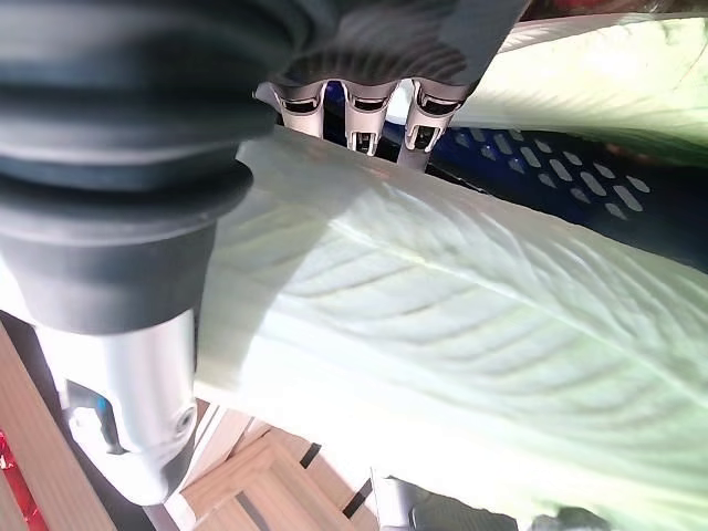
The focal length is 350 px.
[INFO] the surface at (333, 492) distance to camera: 456 millimetres.
[INFO] depth reading for the surface at (670, 476): 83 millimetres.
[INFO] measured depth of the surface at (392, 280): 88 millimetres.
[INFO] spatial distance the surface at (392, 280) to the surface at (379, 41): 53 millimetres.
